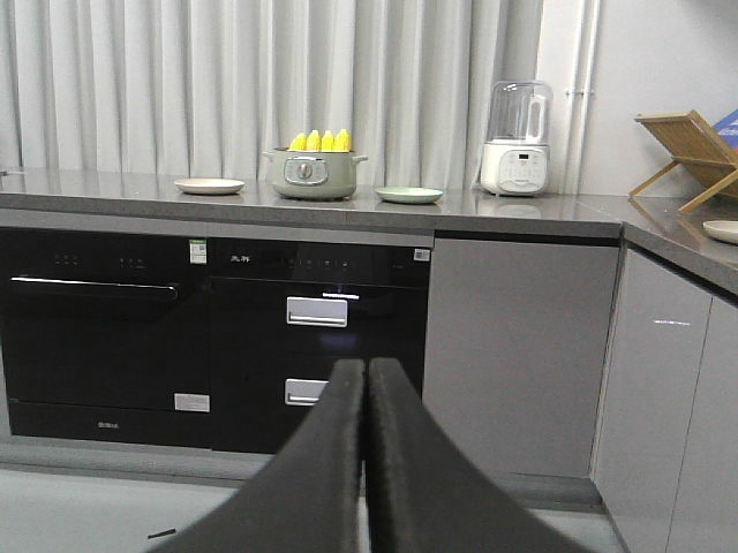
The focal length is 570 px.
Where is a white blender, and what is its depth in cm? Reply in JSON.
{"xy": [516, 138], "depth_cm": 185.7}
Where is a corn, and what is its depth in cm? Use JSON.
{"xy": [315, 141], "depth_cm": 170.0}
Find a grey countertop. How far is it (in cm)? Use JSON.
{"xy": [507, 212], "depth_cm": 150.0}
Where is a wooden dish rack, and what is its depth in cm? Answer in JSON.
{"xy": [686, 156], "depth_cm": 177.3}
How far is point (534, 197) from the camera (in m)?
1.863
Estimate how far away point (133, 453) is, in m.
1.667
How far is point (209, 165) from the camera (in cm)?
208.3
